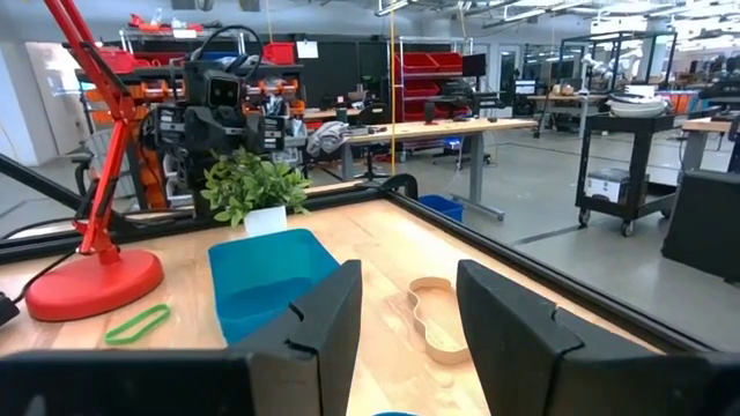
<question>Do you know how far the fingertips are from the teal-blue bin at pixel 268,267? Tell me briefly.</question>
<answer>414 mm from the fingertips.</answer>
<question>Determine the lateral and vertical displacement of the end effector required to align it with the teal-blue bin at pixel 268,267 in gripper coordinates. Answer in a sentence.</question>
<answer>You'd move 148 mm to the left and 187 mm down.</answer>
